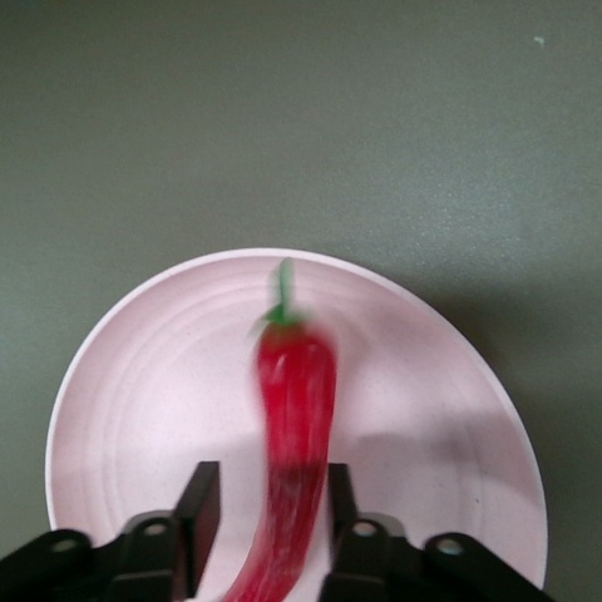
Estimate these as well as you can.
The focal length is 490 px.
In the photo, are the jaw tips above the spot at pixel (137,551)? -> yes
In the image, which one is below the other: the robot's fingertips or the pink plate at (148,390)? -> the robot's fingertips
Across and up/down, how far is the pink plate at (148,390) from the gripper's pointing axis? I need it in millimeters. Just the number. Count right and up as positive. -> [-55, 23]
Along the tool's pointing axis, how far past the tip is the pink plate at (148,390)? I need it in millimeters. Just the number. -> 43
